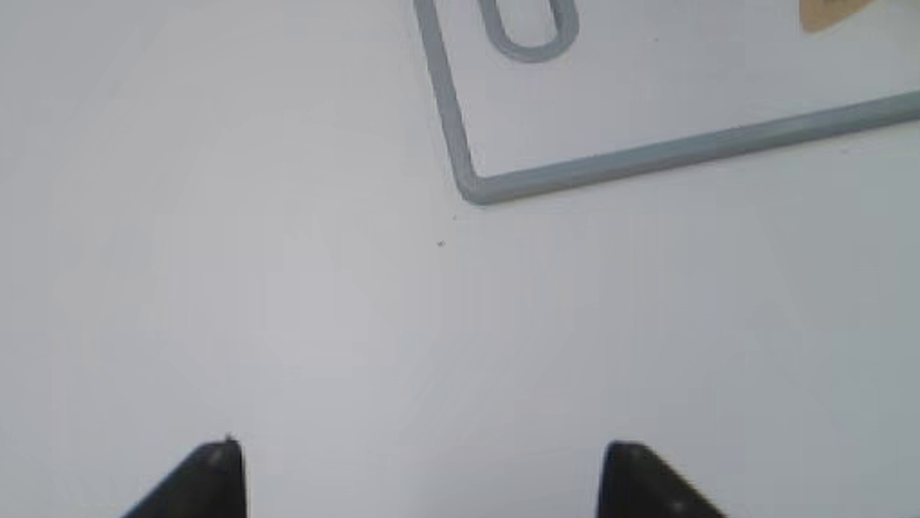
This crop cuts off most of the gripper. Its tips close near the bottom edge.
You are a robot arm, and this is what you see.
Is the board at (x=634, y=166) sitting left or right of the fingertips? Right.
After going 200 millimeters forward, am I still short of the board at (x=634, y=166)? Yes.
